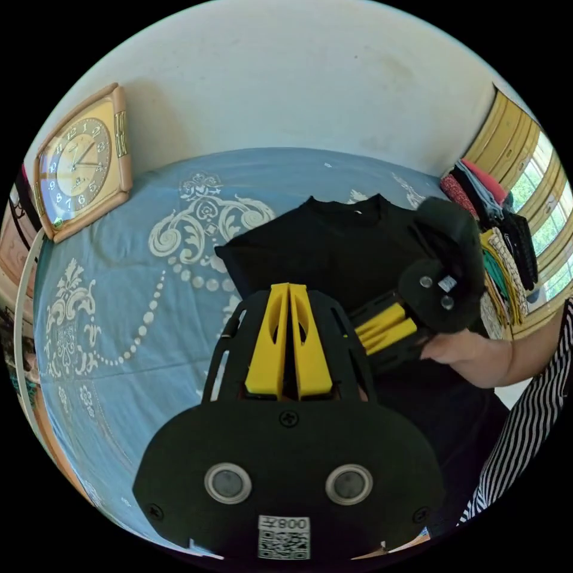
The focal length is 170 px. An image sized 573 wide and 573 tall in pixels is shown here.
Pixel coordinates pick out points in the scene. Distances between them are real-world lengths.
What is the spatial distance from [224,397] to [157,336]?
202 millimetres

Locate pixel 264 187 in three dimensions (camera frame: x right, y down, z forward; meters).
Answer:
(-0.048, -0.220, 0.338)

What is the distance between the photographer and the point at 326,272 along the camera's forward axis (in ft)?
0.858

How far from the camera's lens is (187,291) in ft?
0.719

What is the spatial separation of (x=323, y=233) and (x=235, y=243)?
156mm

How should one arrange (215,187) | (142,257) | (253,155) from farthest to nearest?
(253,155), (215,187), (142,257)

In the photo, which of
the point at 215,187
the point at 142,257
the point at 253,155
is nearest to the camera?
the point at 142,257

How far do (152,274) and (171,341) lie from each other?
0.382 ft

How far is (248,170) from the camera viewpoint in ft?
1.188

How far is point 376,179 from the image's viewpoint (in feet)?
1.542

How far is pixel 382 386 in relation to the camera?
19.2cm

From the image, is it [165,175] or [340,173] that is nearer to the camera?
[165,175]

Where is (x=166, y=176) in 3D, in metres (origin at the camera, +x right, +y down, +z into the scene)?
(-0.317, -0.291, 0.323)

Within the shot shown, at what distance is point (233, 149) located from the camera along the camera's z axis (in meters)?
0.410

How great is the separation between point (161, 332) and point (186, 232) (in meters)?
0.173

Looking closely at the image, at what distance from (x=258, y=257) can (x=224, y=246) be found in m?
0.058

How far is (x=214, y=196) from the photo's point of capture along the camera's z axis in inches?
12.11

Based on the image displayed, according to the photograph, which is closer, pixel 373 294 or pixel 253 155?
pixel 373 294

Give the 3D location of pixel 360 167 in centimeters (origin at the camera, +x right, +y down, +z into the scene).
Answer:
(26.7, -43.6, 49.0)

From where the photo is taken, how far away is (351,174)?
44.2cm

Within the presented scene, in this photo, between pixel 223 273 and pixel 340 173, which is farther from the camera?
pixel 340 173

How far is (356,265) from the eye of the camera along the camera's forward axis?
283 millimetres

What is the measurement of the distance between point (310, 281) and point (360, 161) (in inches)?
23.99
